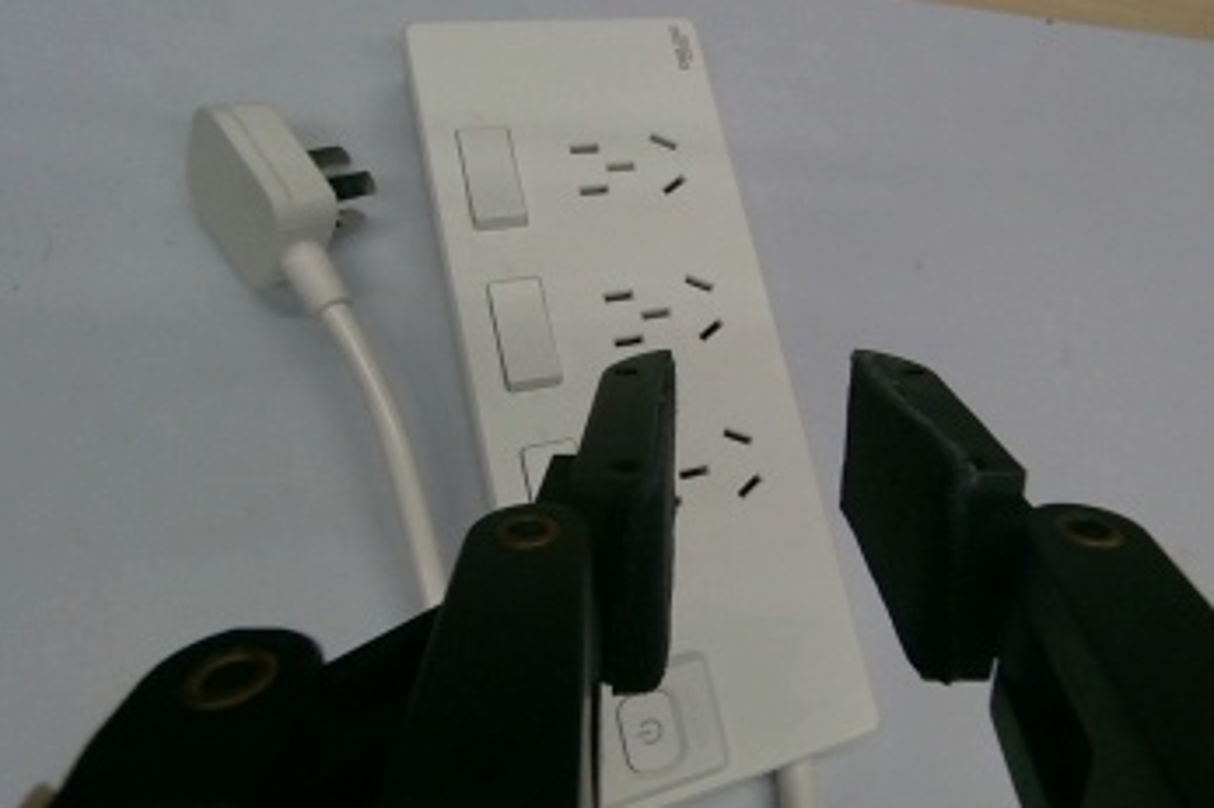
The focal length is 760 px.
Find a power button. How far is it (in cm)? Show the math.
Location: (645, 711)
Edge pixels: (622, 739), (680, 725)
Size in pixels = √((680 - 622)² + (739 - 725)²) = 60 px
Actual size ≈ 1.4 cm
Distance = focal length × actual size / size in pixels = 760 × 1.4 / 60 = 17.7 cm
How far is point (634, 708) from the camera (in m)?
0.179
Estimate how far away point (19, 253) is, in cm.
18.7
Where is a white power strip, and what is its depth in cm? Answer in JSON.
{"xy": [600, 257], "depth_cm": 20.3}
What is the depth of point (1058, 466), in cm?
25.9
